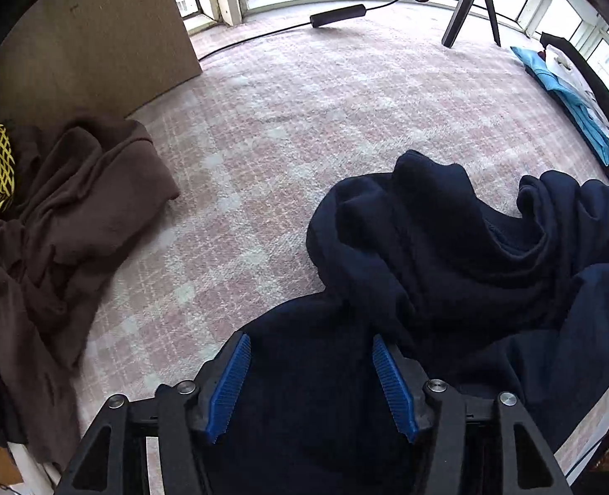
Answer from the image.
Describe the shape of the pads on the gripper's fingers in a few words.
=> Long, flat and roughly rectangular
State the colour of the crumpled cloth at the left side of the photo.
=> The crumpled cloth on the left is dark brown.
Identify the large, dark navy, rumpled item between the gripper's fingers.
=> It is a piece of dark navy fabric, possibly a garment.
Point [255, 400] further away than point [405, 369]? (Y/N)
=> Y
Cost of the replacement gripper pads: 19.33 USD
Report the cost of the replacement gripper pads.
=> The replacement gripper pads cost 19.33 USD.
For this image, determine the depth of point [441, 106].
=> 16.3 cm
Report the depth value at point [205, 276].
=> 12.6 cm
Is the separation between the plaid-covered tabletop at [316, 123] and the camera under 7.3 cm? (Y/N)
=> N
